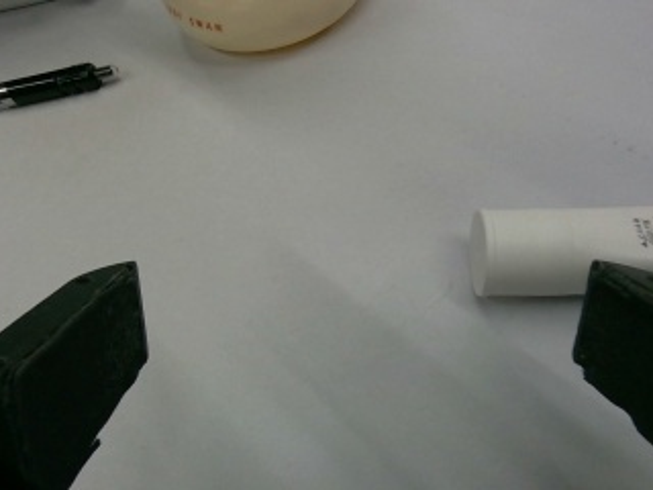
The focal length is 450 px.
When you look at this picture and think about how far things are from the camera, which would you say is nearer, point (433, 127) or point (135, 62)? point (433, 127)
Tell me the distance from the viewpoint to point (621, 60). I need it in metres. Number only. 0.172
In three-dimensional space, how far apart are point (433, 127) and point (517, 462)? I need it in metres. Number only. 0.115
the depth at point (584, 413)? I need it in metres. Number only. 0.113
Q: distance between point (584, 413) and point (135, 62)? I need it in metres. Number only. 0.238
